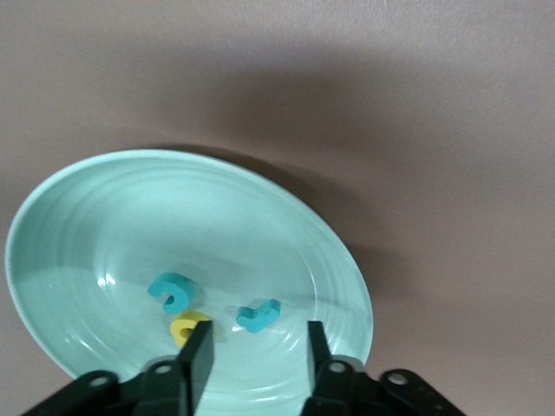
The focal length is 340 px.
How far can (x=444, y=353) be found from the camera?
204 mm

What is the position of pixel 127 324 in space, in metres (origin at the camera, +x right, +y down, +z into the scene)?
(-0.098, 0.072, 0.213)

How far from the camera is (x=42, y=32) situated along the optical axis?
0.14m

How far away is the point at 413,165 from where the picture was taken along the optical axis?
153 mm

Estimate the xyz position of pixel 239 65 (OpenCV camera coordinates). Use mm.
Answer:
(-17, -61, 140)

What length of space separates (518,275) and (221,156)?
0.537ft

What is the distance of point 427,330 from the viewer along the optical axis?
0.20m

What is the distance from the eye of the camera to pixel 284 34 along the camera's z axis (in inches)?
5.25

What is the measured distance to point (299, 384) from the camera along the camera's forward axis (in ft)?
0.69

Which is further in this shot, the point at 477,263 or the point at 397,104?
the point at 477,263

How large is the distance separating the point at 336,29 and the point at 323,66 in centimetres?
1.4

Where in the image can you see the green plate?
[130,217]

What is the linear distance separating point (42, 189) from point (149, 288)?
75mm

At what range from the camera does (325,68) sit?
0.451 ft

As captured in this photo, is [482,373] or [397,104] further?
[482,373]

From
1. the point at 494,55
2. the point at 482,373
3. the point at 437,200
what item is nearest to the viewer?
the point at 494,55

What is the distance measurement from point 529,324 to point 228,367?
181 millimetres

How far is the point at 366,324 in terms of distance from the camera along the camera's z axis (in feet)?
0.56
